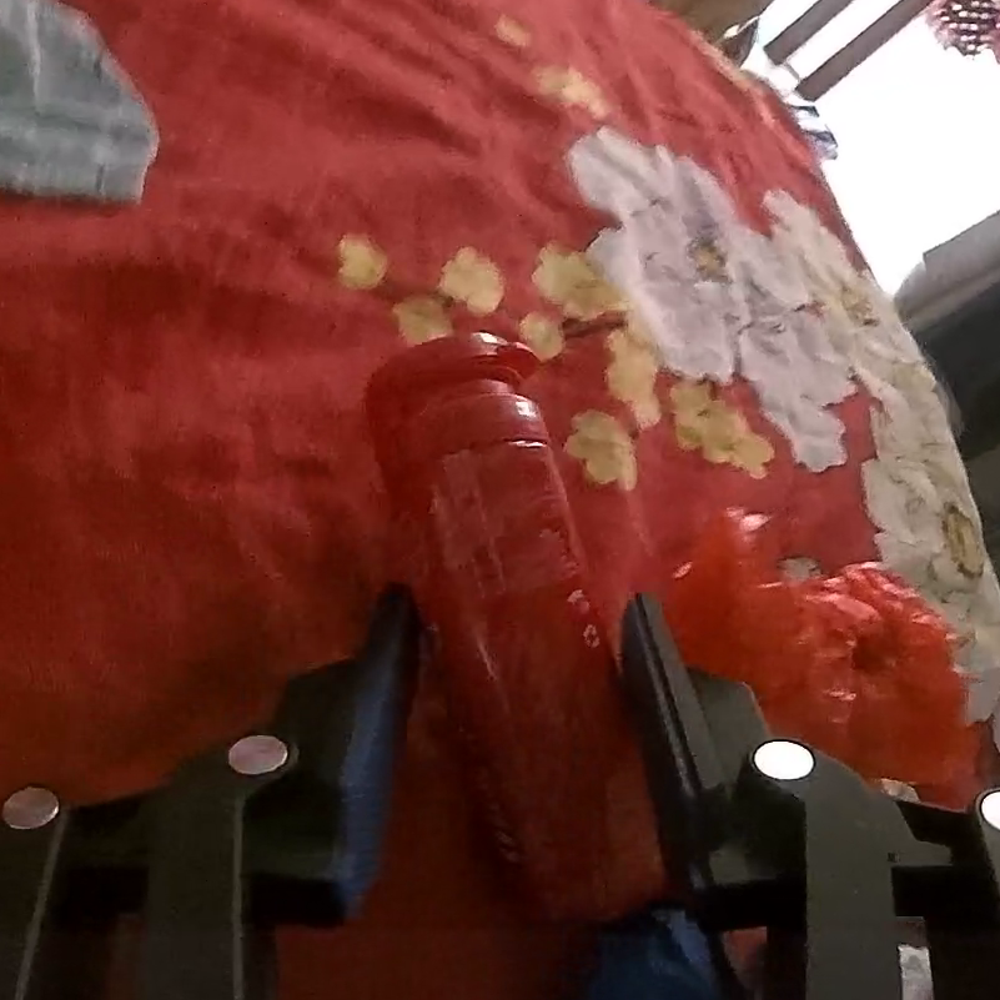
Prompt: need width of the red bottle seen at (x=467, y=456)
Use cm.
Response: roughly 2.4 cm

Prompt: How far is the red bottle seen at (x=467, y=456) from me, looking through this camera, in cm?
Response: roughly 11.9 cm

